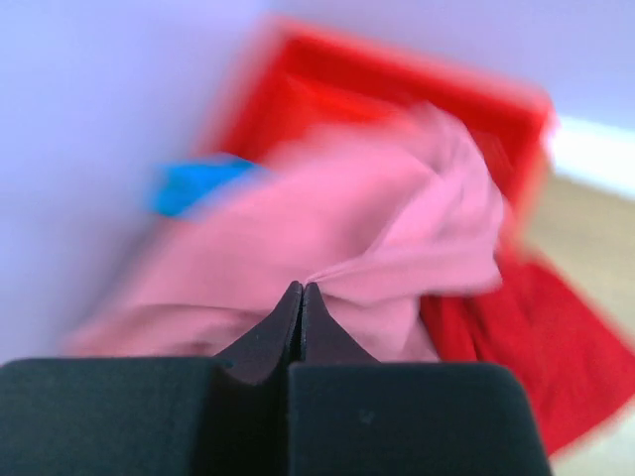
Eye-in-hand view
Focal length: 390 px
Question: What distance separates the spot at 291,31 from the camera? Round it. Reply in plain English.
Answer: 39 centimeters.

Question: dist the spot at 59,322 to the spot at 539,224? Round it. Reply in plain English.
Answer: 45 centimeters or so.

Question: How much distance separates the camera from the spot at 2,309? Round it. Reply in plain English.
Answer: The spot at 2,309 sits about 26 centimeters away.

